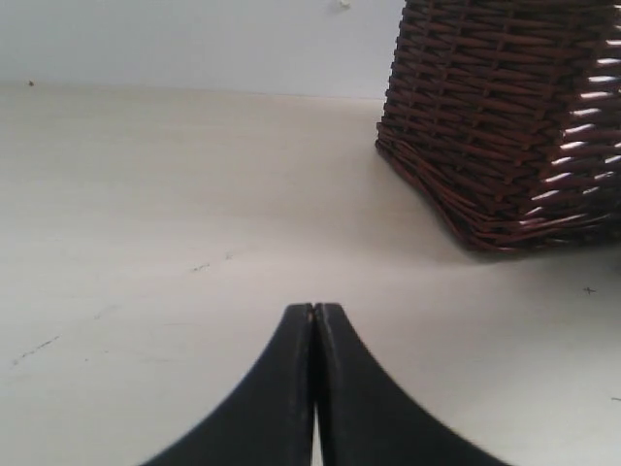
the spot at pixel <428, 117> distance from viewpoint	17.7in
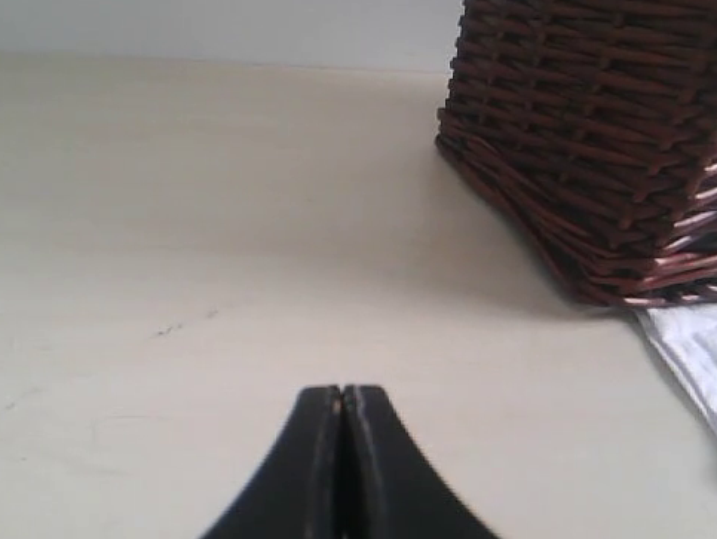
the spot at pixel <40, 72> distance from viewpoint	23.0in
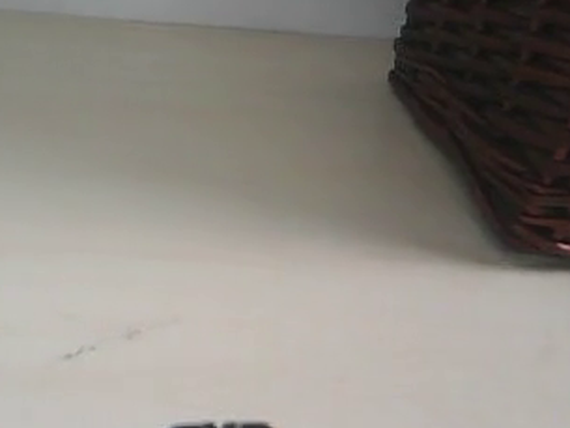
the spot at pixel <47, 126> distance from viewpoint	20.0in
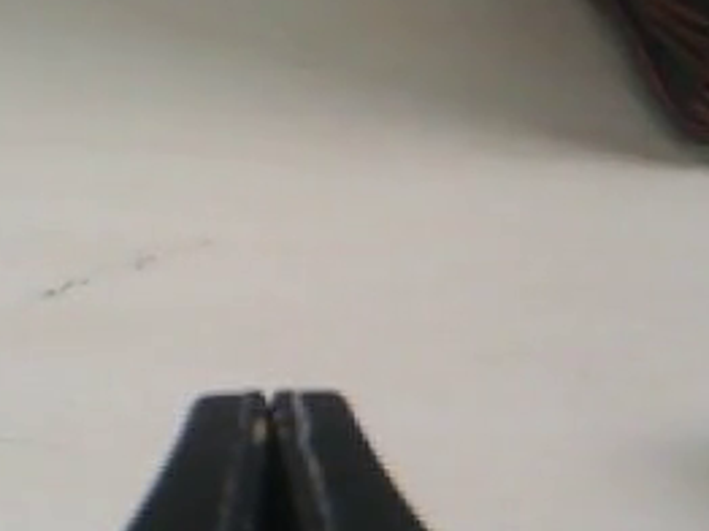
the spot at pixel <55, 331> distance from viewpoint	14.0in
